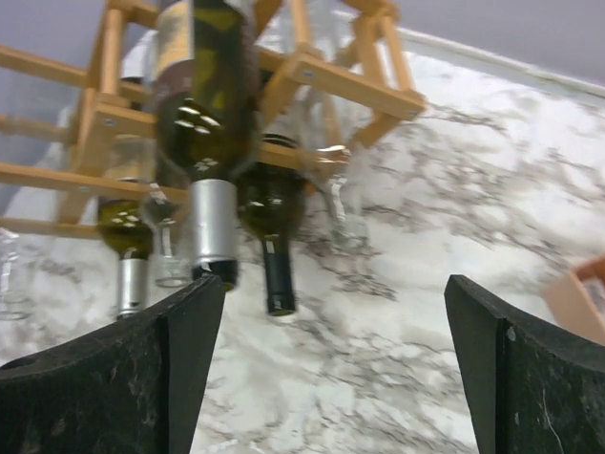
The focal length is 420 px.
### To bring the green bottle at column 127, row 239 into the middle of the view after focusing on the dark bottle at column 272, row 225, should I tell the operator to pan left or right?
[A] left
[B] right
[A] left

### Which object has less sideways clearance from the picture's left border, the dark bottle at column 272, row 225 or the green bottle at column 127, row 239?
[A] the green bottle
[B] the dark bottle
[A] the green bottle

